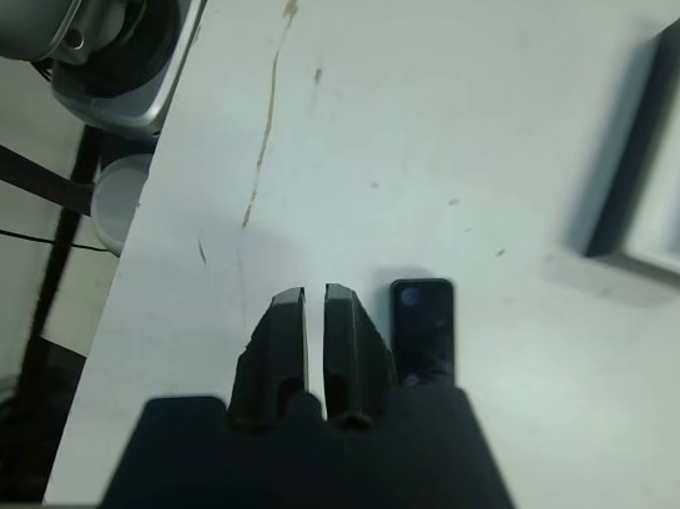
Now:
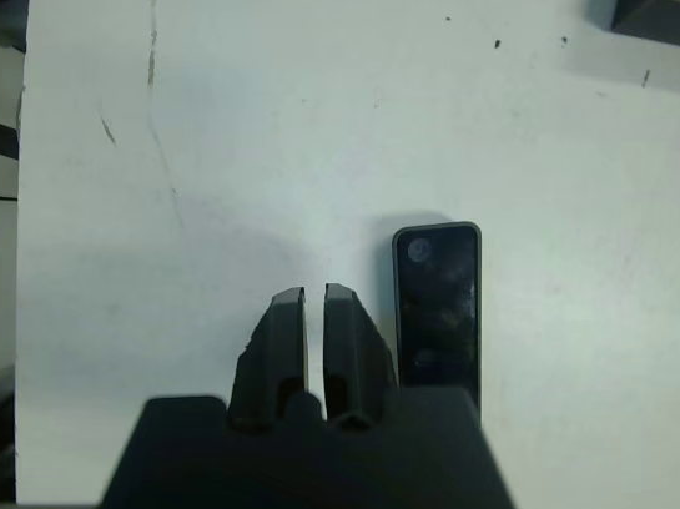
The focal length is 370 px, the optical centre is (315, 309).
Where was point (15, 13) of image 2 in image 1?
[117, 112]
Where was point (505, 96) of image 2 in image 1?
[504, 287]
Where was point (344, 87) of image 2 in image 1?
[389, 259]
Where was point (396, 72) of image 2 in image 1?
[428, 256]
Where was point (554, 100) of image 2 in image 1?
[538, 295]
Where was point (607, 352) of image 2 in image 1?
[563, 485]
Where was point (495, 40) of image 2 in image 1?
[501, 248]
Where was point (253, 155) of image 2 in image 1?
[313, 291]
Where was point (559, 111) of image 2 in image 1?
[541, 304]
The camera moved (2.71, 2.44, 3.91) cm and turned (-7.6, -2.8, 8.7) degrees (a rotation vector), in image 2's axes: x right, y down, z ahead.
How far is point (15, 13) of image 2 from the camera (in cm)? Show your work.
In image 1: (117, 112)
Lens distortion: too large to triangulate
Depth ~ 20.9 cm
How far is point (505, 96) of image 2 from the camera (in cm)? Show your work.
In image 1: (504, 287)
Lens distortion: small
Without the rotation = (504, 287) rotated by (7.6, 2.8, -8.7) degrees = (522, 205)
Disparity in y = 205 - 96 = 109 px
Pixels from centre = 205 - 309 = -104 px
Depth = (focal length * move down - pixels from centre * move ahead) / disparity = (370 * 2.44 - (-104) * 3.91) / 109 = (902.8 - (-406.64)) / 109 = 1309.44 / 109 = 12.0 cm
